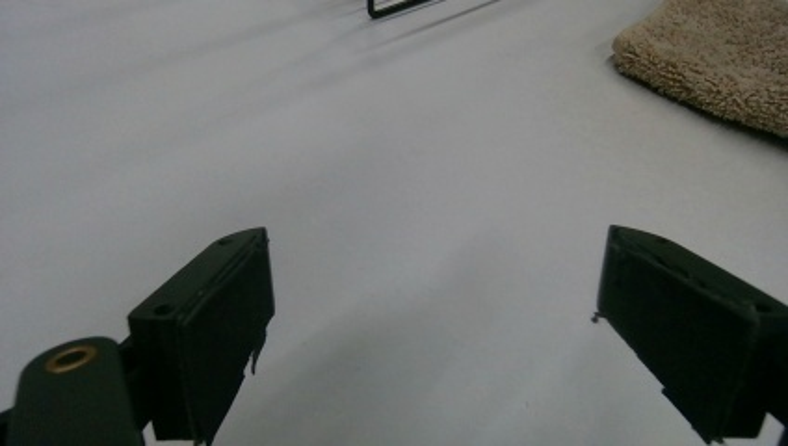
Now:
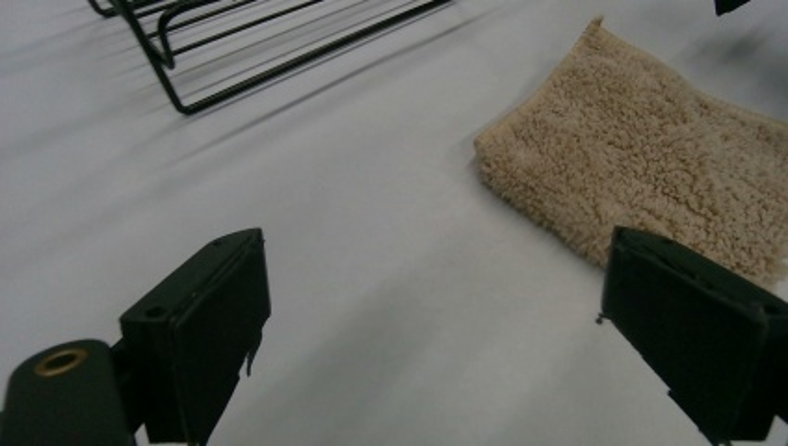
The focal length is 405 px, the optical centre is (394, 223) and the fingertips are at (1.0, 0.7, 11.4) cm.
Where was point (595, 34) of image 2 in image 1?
out of view
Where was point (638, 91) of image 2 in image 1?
[749, 4]
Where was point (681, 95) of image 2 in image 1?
[787, 7]
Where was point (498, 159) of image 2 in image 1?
[642, 45]
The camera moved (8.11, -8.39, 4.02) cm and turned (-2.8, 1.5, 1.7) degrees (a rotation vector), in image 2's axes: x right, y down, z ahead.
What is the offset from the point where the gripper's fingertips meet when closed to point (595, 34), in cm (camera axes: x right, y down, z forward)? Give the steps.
In image 1: out of view, so can't triangulate
Depth by eye ≈ 22.4 cm
Right of the camera ≈ 11.2 cm
Down from the camera ≈ -10.6 cm
Offset = (right, down, depth) − fingertips = (11.2, -10.6, 22.4) − (1.0, 0.7, 11.4) = (10.2, -11.3, 11.0) cm
Would closing now pinch that exact spot? no
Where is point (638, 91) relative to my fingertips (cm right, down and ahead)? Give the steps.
In image 1: (749, 4)
Lens distortion: small
With the camera's turn undone = (749, 4) rotated by (2.8, -1.5, -1.7) degrees = (733, -27)
Parallax in y = -27 − 91 = -118 px
Pixels from centre = -27 − 223 = -250 px
Depth = (focal length × move down − pixels from centre × move ahead) ÷ parallax = (405 × (-8.39) − (-250) × 4.02) ÷ (-118) = (-3397.95 − (-1005)) ÷ (-118) = -2392.95 ÷ (-118) = 20.3 cm
Right of the camera ≈ 12.4 cm
Down from the camera ≈ -6.7 cm
Offset = (right, down, depth) − fingertips = (12.4, -6.7, 20.3) − (1.0, 0.7, 11.4) = (11.4, -7.4, 8.9) cm
Would closing now pinch that exact spot? no
